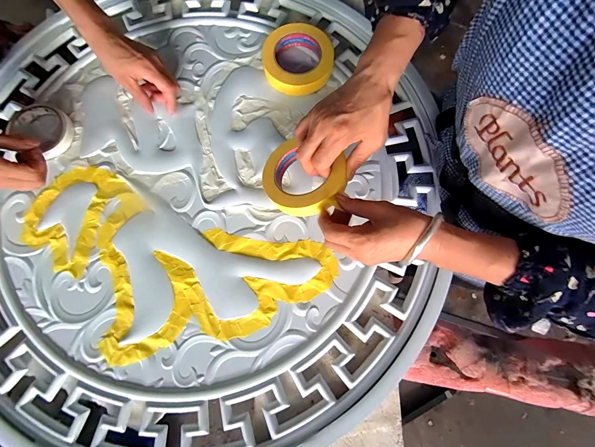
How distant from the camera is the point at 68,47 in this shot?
0.504 m

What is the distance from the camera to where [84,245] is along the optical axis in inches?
16.69

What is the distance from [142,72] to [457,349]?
678mm

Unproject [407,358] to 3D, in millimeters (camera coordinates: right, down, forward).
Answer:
(151, 184, 382)

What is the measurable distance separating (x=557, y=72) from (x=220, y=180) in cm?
39.1

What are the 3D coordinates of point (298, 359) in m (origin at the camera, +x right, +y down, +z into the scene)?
(0.002, 0.187, 0.385)

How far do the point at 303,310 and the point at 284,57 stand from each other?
0.428 m

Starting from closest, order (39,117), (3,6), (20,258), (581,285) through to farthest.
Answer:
(581,285)
(20,258)
(39,117)
(3,6)

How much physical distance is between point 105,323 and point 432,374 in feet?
1.738

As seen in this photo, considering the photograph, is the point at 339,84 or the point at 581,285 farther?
the point at 339,84

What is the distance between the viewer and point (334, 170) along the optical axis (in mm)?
348

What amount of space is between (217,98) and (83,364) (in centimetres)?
44.9

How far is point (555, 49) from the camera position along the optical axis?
0.606 feet

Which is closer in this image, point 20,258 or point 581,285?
point 581,285

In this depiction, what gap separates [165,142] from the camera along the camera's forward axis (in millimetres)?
461

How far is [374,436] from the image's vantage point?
1.247 ft

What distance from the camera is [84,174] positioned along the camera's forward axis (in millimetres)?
448

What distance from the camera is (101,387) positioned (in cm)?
38.0

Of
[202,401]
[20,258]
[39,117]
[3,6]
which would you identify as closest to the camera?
[202,401]

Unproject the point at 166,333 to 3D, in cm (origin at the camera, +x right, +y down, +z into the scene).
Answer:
(-18.4, 15.4, 39.2)

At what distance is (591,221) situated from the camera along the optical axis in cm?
20.3

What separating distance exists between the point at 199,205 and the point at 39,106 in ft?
1.053

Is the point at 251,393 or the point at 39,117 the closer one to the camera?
the point at 251,393
